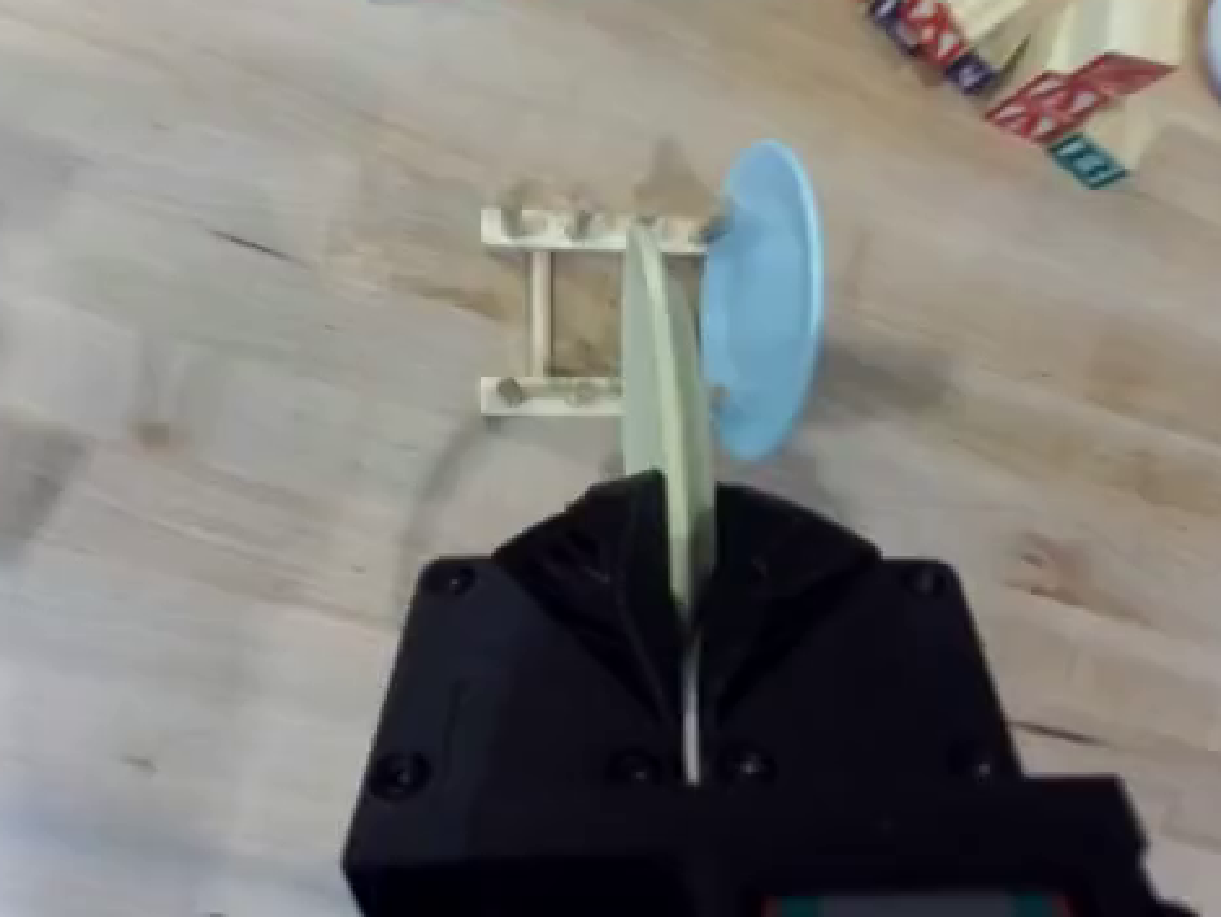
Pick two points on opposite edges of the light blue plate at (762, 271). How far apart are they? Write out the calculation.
True span ~ 10.6 cm
Edges: (762, 144), (762, 455)
Span in pixels = 455 - 144 = 311 px
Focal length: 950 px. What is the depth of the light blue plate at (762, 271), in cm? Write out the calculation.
Depth = focal length * true span / span in pixels = 950 * 10.6 / 311 = 32.4 cm
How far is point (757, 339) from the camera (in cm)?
34.2
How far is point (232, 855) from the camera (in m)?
0.382
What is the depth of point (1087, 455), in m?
0.436
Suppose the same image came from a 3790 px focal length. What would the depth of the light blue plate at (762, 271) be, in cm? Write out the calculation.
Depth = focal length * true span / span in pixels = 3790 * 10.6 / 311 = 129.2 cm
